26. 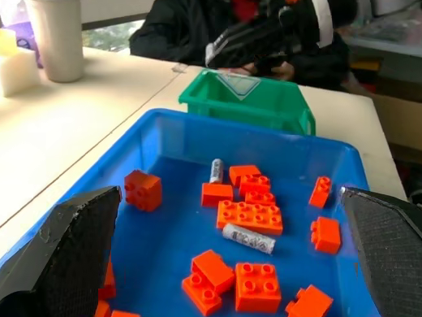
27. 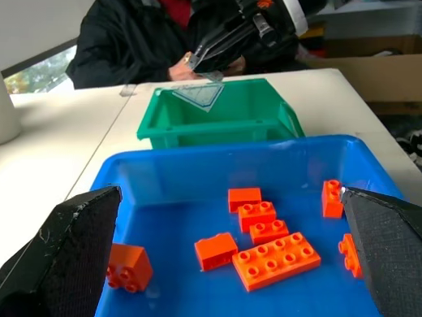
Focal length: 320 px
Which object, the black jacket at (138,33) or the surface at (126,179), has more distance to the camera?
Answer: The black jacket at (138,33)
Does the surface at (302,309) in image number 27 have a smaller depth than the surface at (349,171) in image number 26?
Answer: Yes
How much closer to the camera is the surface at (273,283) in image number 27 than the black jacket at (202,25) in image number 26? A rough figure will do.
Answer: 69 centimetres
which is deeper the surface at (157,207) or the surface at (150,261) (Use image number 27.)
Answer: The surface at (157,207)
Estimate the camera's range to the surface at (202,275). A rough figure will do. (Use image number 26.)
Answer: 24 centimetres
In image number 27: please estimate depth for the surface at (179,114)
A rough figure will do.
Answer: 43 centimetres
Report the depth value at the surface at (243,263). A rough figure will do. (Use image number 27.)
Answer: 24 centimetres
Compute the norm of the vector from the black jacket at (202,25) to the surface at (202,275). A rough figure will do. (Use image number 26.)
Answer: 83 centimetres
